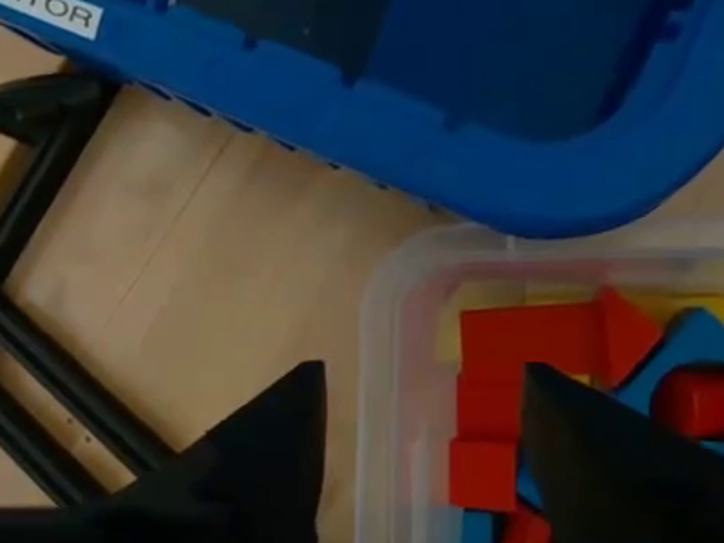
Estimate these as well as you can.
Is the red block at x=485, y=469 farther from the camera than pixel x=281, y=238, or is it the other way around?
Pixel x=281, y=238.
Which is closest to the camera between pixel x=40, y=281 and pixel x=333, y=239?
Pixel x=333, y=239.
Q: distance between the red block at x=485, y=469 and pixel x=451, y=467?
About 15 mm.
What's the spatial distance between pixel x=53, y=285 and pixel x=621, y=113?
About 409 mm.
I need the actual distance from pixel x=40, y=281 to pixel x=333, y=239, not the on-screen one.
About 231 mm.
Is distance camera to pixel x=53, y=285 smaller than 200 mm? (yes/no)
No.
